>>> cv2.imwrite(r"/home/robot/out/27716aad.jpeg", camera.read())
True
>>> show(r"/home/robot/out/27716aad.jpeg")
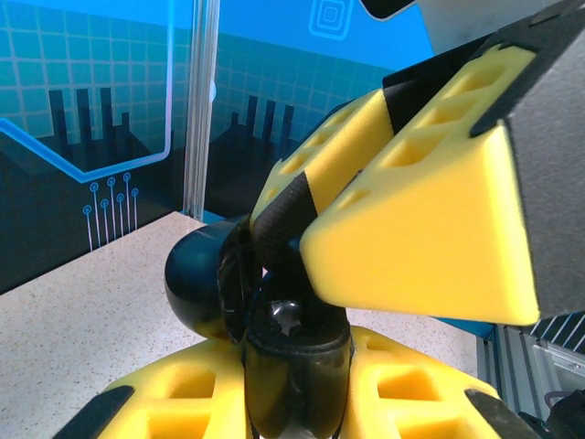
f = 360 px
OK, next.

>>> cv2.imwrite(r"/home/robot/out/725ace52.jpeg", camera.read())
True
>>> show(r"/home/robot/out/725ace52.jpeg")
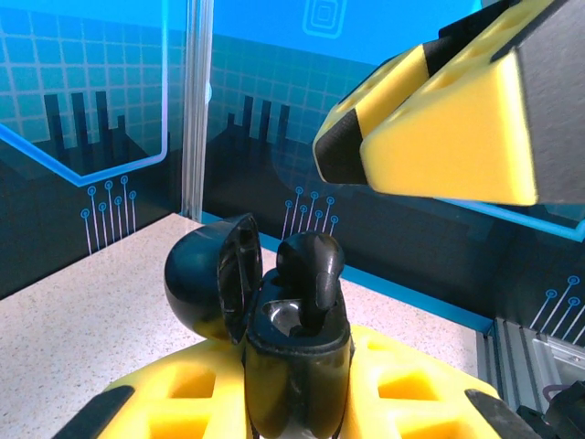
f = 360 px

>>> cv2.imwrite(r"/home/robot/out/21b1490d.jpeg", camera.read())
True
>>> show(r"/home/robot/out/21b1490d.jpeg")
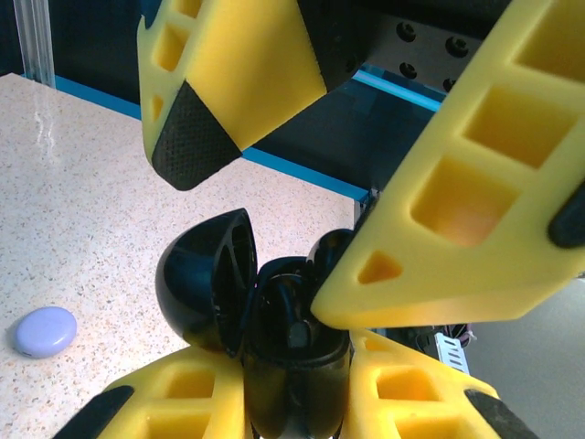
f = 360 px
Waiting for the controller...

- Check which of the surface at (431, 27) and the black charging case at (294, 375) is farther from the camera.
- The surface at (431, 27)
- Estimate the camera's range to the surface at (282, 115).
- 10.9 centimetres
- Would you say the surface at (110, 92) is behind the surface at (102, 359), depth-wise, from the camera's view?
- Yep
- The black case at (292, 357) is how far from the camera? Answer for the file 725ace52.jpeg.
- 6.9 centimetres
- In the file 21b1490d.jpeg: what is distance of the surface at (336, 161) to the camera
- 75.4 centimetres
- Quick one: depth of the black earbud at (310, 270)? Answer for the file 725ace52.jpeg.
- 9.0 centimetres
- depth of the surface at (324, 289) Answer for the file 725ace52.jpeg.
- 8.5 centimetres
